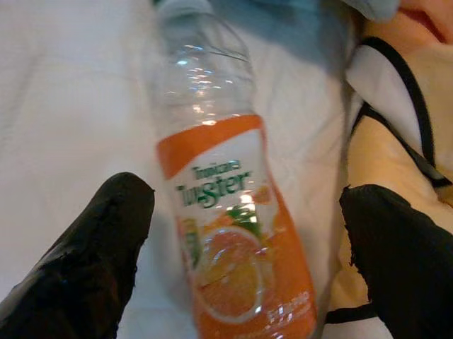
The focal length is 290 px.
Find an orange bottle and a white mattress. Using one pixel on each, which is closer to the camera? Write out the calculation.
Orange bottle: at (250, 282), depth ≈ 11.8 cm
White mattress: at (76, 109), depth ≈ 15.4 cm
Compare the depths: 11.8 < 15.4
Answer: orange bottle
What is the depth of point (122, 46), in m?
0.163
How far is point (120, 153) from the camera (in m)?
0.155
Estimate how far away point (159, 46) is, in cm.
16.4
